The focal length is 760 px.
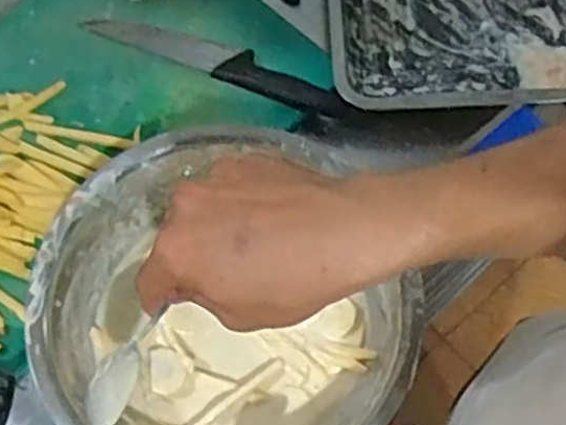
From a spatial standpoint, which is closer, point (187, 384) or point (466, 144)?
point (187, 384)

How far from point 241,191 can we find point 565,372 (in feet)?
0.59

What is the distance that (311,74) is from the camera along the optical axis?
70.8cm

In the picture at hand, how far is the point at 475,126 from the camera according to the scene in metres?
0.70

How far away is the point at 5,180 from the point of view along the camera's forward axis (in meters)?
0.67

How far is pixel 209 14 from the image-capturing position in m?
0.74

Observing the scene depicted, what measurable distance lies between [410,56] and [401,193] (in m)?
0.42

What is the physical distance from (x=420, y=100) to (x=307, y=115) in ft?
0.34

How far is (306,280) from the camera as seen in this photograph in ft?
1.14

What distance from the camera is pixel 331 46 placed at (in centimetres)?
73.6

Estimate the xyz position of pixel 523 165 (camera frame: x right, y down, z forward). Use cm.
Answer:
(11.2, -2.2, 35.4)

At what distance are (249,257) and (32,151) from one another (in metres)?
0.40

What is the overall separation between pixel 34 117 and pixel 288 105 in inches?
9.15

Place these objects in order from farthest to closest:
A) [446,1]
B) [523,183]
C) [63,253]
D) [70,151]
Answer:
[446,1], [70,151], [63,253], [523,183]

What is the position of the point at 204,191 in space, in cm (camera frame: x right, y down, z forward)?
(-3.9, -1.0, 38.0)

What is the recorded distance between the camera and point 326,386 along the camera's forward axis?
23.98 inches

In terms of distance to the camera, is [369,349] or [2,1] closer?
[369,349]

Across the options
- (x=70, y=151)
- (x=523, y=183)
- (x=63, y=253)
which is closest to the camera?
(x=523, y=183)

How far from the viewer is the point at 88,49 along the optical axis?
73.0 centimetres

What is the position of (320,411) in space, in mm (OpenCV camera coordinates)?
(29, 158, 602)

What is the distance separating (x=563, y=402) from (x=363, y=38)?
0.48 m

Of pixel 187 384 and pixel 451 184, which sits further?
pixel 187 384

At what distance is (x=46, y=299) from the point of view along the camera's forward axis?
0.55m
